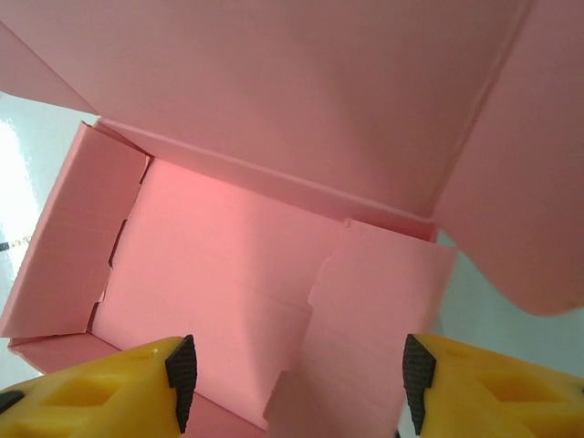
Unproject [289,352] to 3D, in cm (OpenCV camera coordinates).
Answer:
(-0.1, 6.1, 16.9)

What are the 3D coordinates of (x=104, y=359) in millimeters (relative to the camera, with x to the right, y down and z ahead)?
(-40, 30, 77)

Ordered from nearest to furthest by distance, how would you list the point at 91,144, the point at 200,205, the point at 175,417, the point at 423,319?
1. the point at 175,417
2. the point at 423,319
3. the point at 91,144
4. the point at 200,205

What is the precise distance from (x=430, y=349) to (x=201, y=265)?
0.433 ft

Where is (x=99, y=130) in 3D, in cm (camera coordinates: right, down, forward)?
(-8.9, -4.3, 16.6)

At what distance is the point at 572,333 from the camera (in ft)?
0.602

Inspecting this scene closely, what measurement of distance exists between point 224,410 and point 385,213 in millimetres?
127

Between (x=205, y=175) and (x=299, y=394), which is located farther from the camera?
(x=205, y=175)

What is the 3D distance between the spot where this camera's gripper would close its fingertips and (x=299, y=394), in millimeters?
44

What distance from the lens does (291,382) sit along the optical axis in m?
0.130

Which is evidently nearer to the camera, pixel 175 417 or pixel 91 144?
pixel 175 417

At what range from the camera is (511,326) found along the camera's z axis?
0.589 feet

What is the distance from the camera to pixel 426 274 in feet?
0.370

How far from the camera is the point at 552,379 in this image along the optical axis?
66 millimetres

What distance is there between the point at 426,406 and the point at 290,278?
9.9 cm

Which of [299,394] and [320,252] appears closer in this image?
[299,394]

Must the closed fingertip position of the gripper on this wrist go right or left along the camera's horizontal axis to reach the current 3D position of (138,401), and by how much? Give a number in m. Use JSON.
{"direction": "left", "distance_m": 0.029}

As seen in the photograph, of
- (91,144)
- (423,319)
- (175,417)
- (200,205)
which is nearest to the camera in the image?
(175,417)

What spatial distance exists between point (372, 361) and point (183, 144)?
4.21 inches

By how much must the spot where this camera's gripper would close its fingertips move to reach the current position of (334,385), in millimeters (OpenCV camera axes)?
(12, 21, 29)

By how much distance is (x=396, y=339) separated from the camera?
114mm

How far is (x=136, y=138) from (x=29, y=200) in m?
0.077

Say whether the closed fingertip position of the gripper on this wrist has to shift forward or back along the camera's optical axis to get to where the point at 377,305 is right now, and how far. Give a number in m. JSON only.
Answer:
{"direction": "forward", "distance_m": 0.026}

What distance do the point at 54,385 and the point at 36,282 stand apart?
0.385 ft

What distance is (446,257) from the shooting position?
0.111 meters

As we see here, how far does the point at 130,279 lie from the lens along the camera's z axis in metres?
0.191

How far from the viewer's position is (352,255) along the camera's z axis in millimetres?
128
